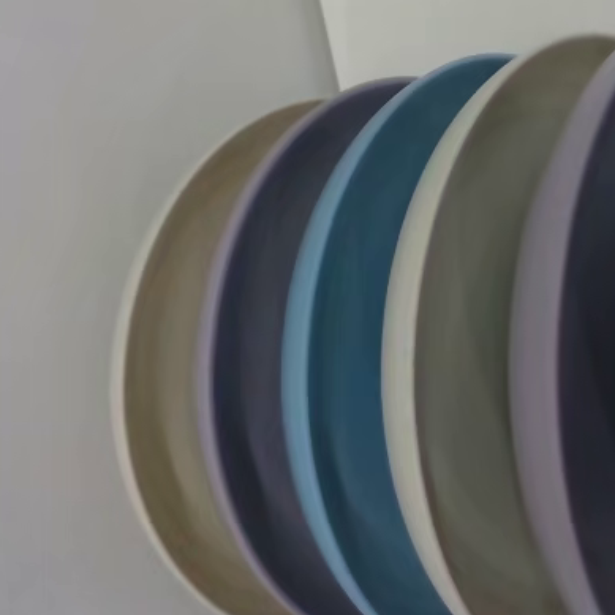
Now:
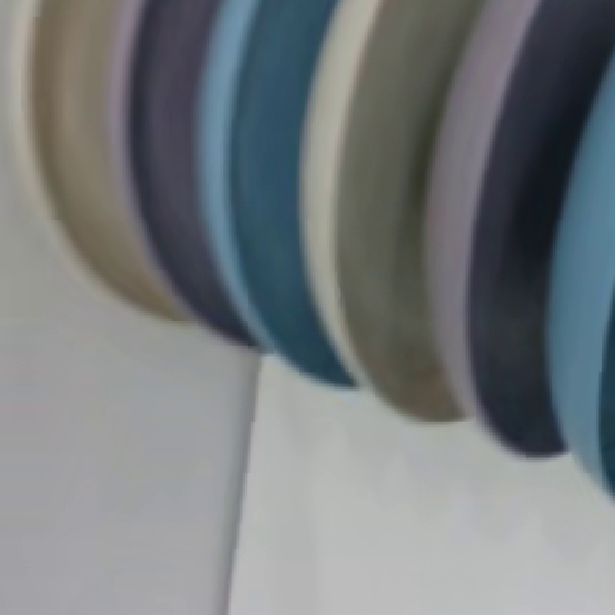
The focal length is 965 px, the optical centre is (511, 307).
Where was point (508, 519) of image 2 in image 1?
out of view
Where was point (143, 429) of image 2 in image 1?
out of view
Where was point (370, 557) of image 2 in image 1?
out of view
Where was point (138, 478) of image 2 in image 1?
out of view
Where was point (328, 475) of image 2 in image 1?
out of view
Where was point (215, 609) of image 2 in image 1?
out of view
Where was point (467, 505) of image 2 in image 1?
out of view
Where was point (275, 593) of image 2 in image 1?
out of view
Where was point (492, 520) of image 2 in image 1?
out of view
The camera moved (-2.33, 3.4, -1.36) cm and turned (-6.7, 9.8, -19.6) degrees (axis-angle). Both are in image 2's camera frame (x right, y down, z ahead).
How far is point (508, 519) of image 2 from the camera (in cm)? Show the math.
In image 1: out of view, so can't triangulate
Depth by eye ≈ 47.0 cm
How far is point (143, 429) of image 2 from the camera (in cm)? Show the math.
In image 1: out of view, so can't triangulate
Depth by eye ≈ 50.2 cm
